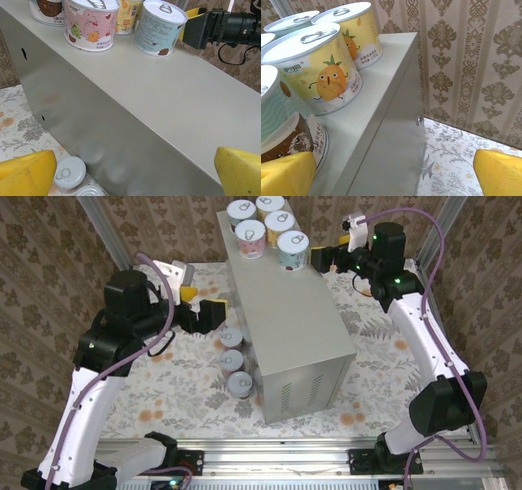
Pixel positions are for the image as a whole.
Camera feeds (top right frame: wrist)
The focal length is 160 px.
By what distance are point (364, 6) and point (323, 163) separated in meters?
0.173

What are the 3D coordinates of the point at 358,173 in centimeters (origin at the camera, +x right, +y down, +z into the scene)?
(-2.8, 6.0, 12.7)

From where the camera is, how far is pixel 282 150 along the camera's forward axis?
3.45 inches

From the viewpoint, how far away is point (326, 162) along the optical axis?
11.5cm

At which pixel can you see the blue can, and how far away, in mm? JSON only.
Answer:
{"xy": [281, 123], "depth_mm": 86}

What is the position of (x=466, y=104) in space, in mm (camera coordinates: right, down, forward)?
(213, 20, 458)

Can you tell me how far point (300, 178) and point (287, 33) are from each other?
0.187 m

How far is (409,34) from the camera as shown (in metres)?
0.263

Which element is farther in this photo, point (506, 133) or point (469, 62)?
point (506, 133)

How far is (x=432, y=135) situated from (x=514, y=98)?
245mm

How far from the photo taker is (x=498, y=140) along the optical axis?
0.473 metres

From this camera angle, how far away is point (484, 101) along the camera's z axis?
1.371ft

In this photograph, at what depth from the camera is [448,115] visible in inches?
20.66

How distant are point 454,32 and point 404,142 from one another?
0.866 ft

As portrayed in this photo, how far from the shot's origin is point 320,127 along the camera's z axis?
12.7 cm

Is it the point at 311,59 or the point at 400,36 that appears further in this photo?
the point at 400,36

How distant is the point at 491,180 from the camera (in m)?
0.078

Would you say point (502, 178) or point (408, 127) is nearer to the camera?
point (502, 178)
